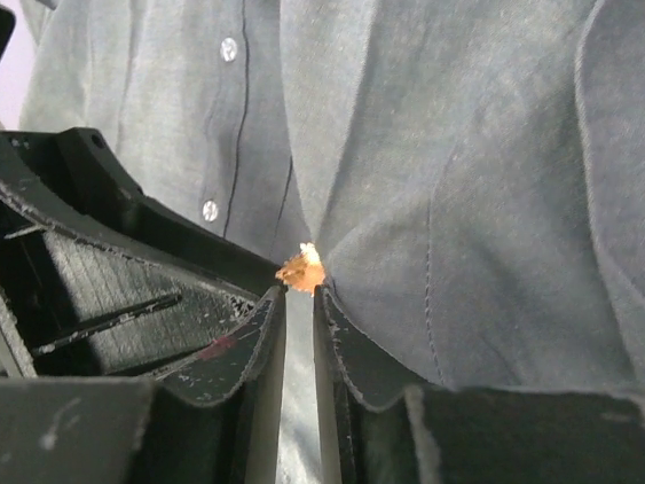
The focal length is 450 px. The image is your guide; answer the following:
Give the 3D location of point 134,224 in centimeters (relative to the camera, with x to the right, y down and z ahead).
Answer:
(-8.3, -0.8, 19.5)

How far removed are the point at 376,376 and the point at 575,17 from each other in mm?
97

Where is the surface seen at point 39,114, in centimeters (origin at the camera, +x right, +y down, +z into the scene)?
(-27.4, -12.4, 42.1)

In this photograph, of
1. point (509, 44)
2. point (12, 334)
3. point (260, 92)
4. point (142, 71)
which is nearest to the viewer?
point (509, 44)

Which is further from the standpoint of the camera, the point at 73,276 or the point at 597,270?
the point at 73,276

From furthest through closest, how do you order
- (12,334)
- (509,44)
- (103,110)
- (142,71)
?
(103,110)
(142,71)
(12,334)
(509,44)

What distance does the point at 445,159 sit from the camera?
134 millimetres

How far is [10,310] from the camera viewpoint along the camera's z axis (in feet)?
0.463

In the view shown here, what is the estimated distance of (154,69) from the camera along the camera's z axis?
0.985 ft

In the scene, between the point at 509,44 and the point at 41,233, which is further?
the point at 41,233

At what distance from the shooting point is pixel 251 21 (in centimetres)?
22.4

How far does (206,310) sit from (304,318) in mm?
64

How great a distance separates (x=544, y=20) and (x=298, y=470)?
0.664 ft

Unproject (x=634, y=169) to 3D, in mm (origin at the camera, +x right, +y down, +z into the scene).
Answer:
(69, -16, 100)

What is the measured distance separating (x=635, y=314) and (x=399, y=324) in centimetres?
6.4

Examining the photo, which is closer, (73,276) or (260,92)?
(73,276)

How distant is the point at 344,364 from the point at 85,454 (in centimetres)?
5.9

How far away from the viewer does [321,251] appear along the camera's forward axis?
16.9 centimetres

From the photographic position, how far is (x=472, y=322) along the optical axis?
0.430 ft

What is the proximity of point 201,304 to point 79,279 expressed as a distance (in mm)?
43

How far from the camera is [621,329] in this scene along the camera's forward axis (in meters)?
0.105

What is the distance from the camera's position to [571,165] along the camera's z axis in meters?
0.113

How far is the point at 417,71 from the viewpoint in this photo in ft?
0.454
